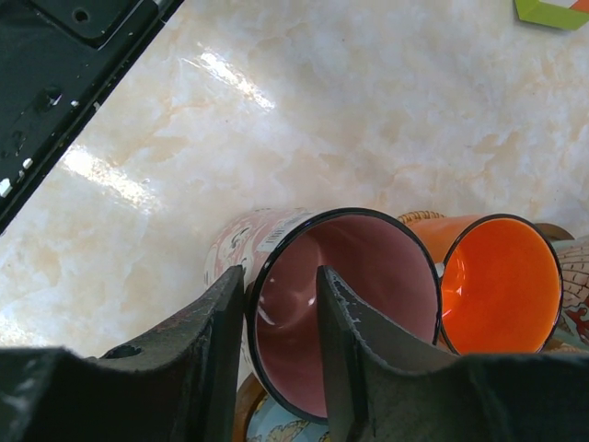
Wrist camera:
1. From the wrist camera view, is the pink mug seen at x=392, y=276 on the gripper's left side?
No
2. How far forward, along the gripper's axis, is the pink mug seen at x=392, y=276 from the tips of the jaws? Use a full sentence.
The forward distance from the fingertips along the gripper's pointing direction to the pink mug seen at x=392, y=276 is 2.5 cm.
